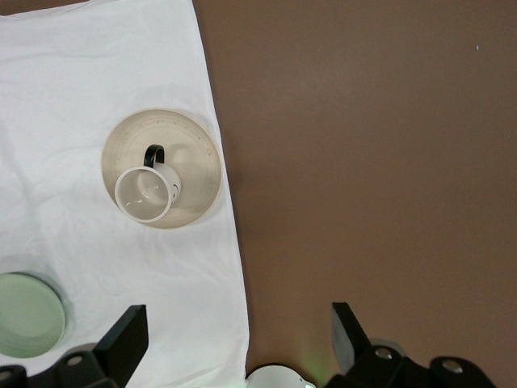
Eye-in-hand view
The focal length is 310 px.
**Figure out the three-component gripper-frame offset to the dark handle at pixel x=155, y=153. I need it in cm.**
That's 16.3 cm to the left, 8.7 cm up and 37.9 cm forward.

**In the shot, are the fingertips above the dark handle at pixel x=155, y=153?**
No.

